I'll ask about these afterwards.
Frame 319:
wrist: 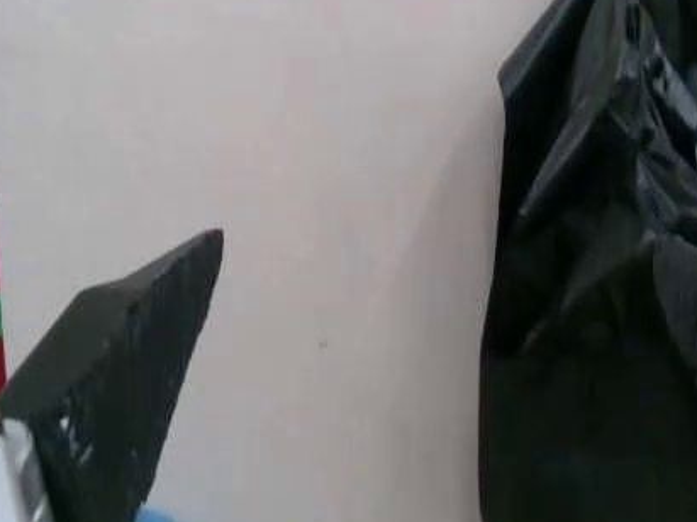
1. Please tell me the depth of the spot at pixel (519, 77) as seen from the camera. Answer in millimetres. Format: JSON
{"answer_mm": 412}
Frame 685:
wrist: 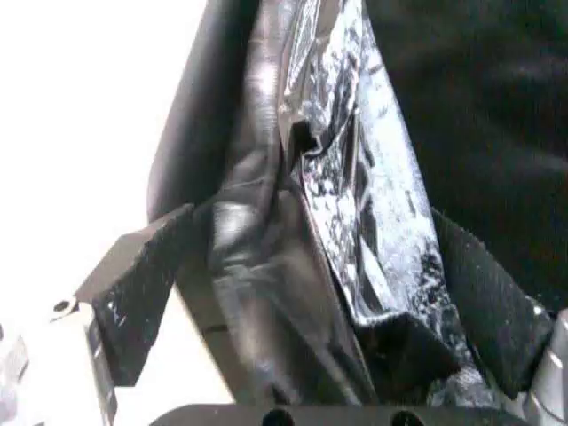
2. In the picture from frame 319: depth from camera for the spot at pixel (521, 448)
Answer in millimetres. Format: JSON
{"answer_mm": 445}
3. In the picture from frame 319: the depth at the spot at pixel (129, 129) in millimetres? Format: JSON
{"answer_mm": 480}
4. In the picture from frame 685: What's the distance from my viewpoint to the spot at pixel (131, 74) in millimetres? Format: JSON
{"answer_mm": 168}
